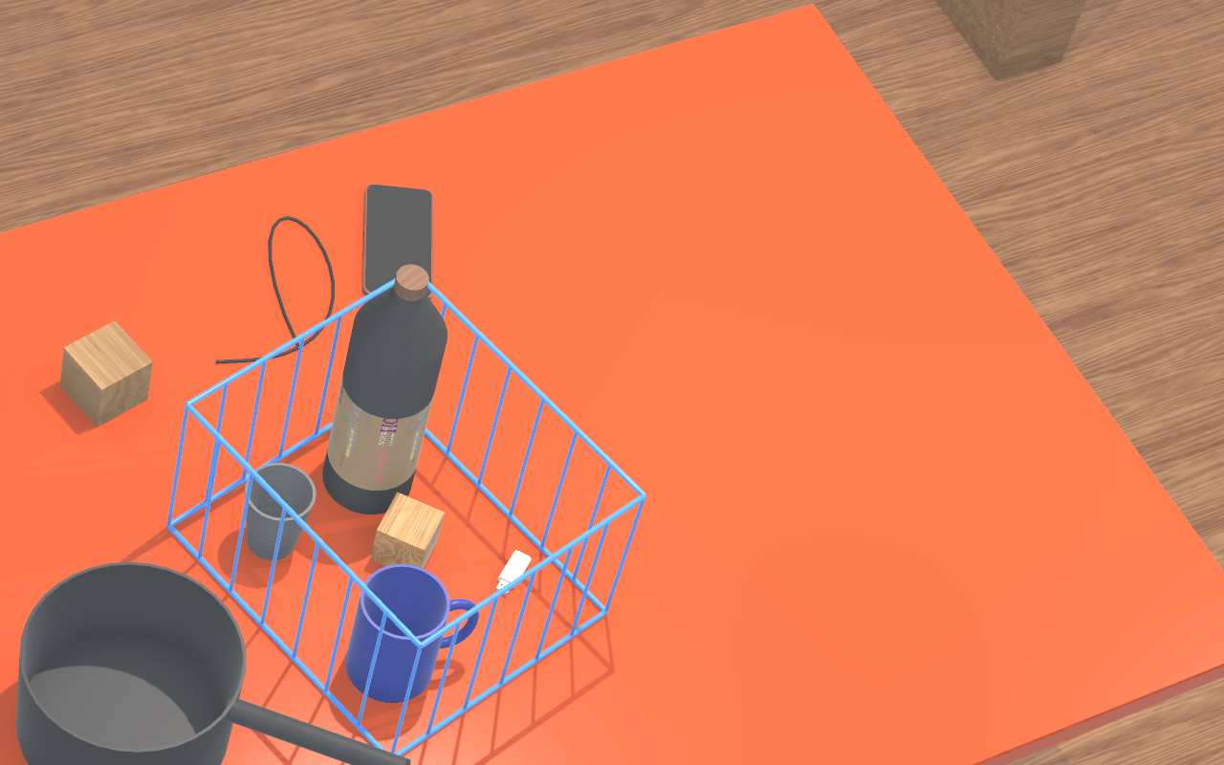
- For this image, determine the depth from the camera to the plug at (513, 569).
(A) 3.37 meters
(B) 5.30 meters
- A
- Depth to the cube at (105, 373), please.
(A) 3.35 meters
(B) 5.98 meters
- A
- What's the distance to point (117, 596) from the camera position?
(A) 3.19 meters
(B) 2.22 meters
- A
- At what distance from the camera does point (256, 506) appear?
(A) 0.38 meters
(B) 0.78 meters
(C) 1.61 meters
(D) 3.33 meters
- D
